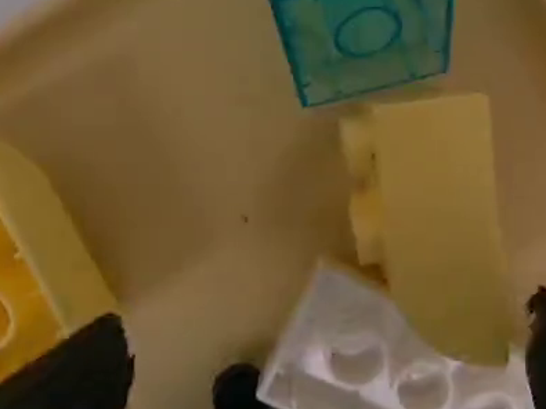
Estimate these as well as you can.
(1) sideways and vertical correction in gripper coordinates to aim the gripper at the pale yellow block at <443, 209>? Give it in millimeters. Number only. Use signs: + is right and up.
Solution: [+19, +23]
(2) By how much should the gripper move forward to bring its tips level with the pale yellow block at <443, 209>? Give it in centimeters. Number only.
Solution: 0.7
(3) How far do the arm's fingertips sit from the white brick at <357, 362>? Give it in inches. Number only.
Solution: 0.9
